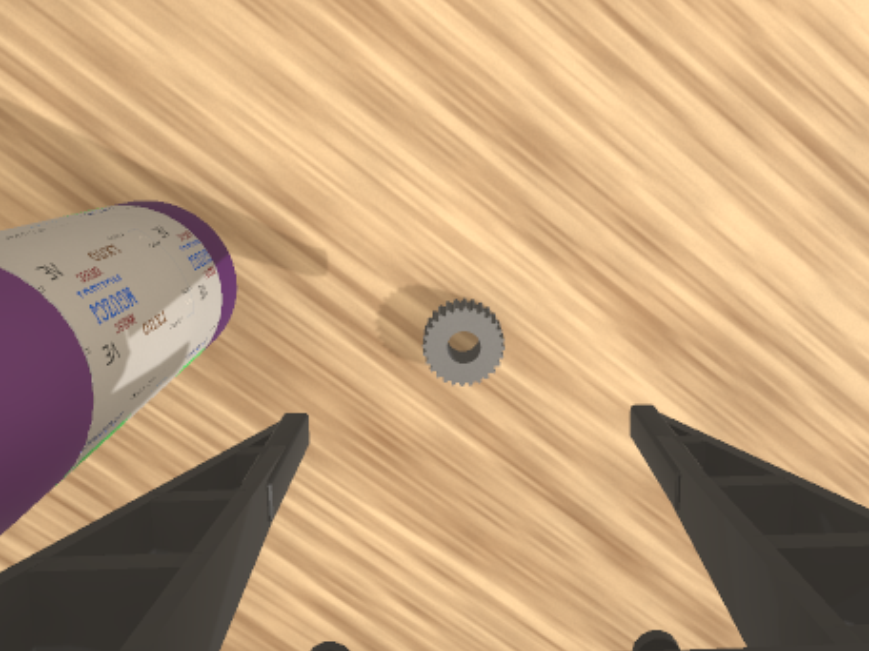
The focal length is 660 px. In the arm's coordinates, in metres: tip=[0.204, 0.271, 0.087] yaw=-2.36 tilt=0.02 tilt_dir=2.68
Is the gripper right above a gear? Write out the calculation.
Gear: at (467, 358)
Where the gripper would land: (463, 339)
Offset right in the picture ≈ 0.001 m
Offset up in the picture ≈ -0.004 m
Picture right, in the arm's axes = (cos(yaw), sin(yaw)) = (cos(-2.36), sin(-2.36)) = (-0.710, -0.704)
Picture up, in the arm's axes = (-sin(yaw), cos(yaw)) = (0.704, -0.710)
Move = offset right × picture right + offset up × picture up = 0.001 × (-0.710, -0.704) + (-0.004) × (0.704, -0.710) = (-0.004, 0.002) m
New position = tip + move = (0.204, 0.271) + (-0.004, 0.002) = (0.200, 0.273) m
Length of the move = √((-0.004)² + 0.002²) = 0.004 m
Lined up (within 0.02 m)? 0.004 < 0.02, so yes
